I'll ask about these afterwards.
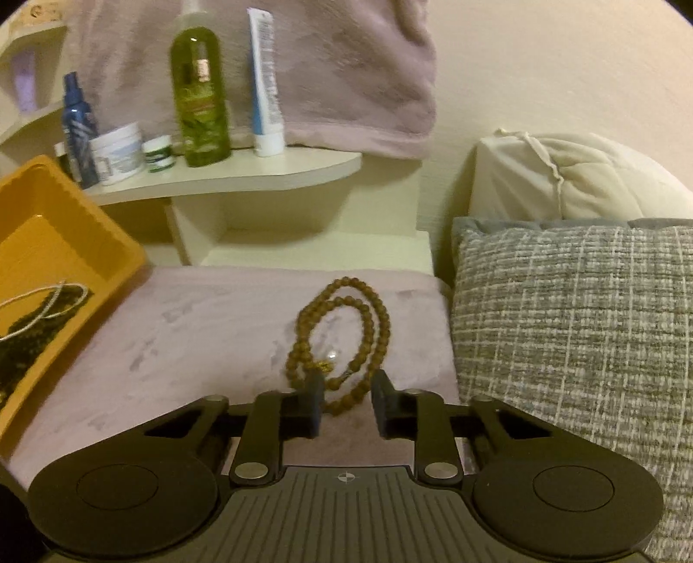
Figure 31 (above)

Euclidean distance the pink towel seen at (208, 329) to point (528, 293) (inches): 8.8
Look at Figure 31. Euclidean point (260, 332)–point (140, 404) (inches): 4.1
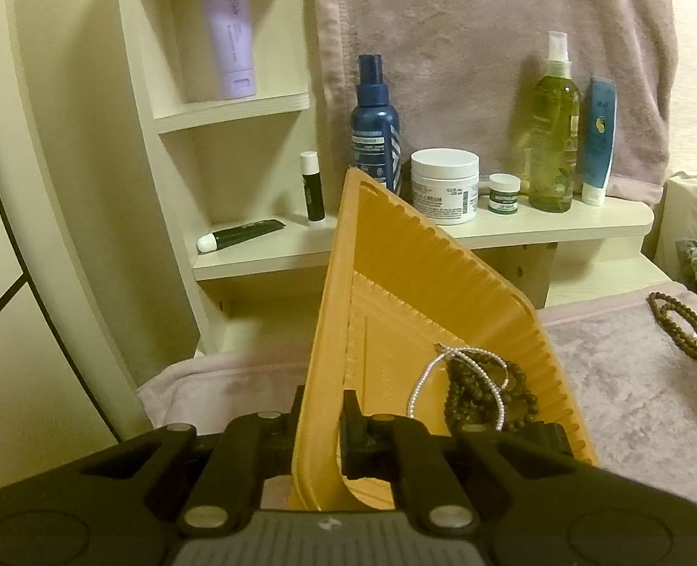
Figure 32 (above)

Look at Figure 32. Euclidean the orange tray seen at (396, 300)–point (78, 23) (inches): 16.4
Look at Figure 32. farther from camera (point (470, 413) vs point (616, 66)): point (616, 66)
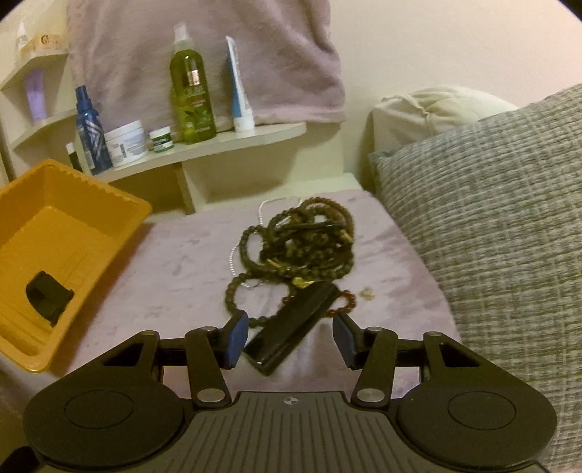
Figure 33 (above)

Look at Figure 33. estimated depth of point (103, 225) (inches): 12.8
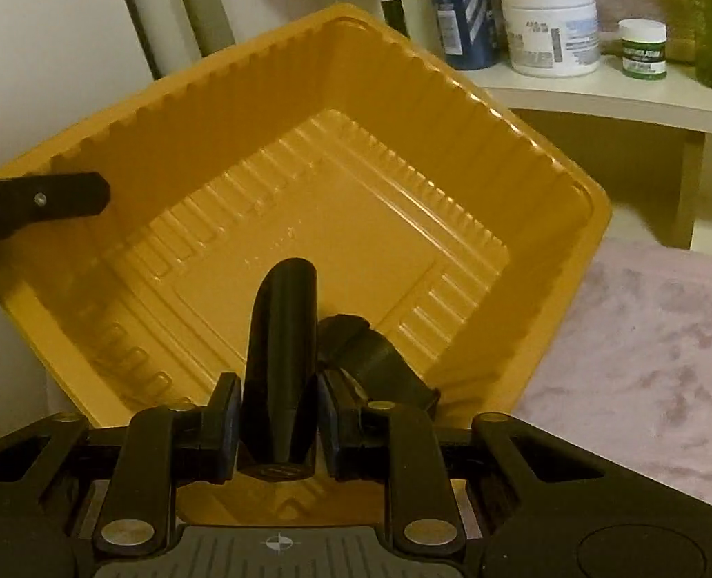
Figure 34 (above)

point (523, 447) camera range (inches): 3.2
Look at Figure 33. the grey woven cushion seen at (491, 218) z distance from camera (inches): 6.7
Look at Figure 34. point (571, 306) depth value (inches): 10.5
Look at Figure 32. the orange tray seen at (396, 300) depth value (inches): 13.4
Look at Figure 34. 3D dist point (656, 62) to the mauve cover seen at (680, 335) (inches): 6.3
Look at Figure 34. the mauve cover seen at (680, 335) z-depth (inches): 9.2
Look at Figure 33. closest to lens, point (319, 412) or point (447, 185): point (319, 412)
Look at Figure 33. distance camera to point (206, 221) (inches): 13.4
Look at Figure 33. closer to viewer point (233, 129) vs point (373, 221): point (373, 221)
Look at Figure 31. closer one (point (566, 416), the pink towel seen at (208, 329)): point (566, 416)
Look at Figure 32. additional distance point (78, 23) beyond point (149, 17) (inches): 1.7
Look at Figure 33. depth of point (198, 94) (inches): 11.8
